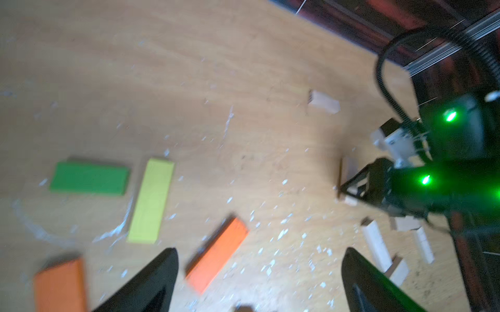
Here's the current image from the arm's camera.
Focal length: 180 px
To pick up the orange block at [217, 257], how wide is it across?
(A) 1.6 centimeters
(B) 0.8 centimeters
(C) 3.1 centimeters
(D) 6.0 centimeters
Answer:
(C)
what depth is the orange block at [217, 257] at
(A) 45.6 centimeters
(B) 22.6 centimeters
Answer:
(B)
